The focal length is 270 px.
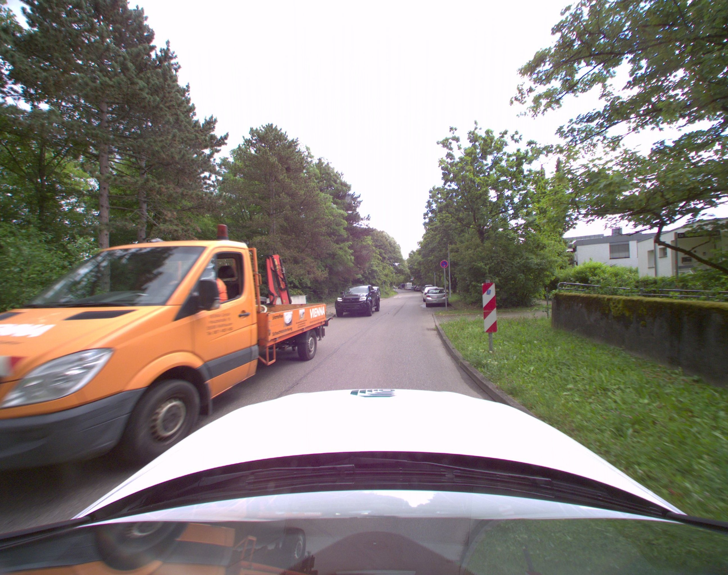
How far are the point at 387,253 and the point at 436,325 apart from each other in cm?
6696

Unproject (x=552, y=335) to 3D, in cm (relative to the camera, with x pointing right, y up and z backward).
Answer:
(444, -118, -661)

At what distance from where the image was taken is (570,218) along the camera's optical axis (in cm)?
571

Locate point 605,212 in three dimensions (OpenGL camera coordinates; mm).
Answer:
(4620, 1427, -5335)

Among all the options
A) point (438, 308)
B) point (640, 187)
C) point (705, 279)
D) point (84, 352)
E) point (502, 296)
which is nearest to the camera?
point (84, 352)

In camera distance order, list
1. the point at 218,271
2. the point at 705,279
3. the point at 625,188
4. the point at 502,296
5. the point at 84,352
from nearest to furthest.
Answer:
the point at 84,352
the point at 218,271
the point at 625,188
the point at 705,279
the point at 502,296

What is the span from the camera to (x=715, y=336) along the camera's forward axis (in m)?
3.61

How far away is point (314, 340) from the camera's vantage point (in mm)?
6419

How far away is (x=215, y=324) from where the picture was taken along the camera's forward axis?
3.23m

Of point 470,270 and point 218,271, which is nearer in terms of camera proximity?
point 218,271

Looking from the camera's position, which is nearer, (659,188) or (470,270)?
(659,188)

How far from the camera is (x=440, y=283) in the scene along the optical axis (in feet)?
197

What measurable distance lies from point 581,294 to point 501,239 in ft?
34.9

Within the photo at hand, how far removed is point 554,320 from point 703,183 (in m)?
3.84

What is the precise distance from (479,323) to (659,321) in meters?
5.08

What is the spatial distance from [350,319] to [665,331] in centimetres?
1120

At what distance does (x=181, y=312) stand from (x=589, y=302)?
7.52 m

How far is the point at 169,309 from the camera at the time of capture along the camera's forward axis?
110 inches

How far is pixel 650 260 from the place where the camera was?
20.1 m

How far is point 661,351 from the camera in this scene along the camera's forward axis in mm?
4259

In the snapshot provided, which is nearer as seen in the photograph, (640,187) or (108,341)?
(108,341)

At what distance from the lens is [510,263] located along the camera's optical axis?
14212 mm

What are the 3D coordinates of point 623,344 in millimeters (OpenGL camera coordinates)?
(4704, -1079, -5034)
